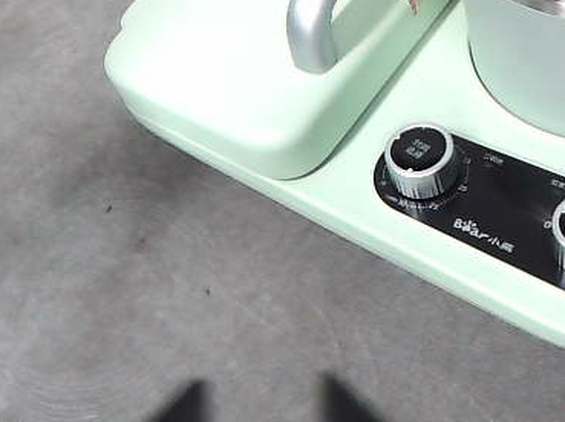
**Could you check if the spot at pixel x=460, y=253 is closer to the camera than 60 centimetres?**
Yes.

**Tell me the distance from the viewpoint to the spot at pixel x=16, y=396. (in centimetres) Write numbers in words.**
Forty-three centimetres.

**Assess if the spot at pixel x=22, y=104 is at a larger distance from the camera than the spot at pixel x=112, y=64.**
Yes.

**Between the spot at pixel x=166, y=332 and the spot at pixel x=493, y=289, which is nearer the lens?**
The spot at pixel x=493, y=289.

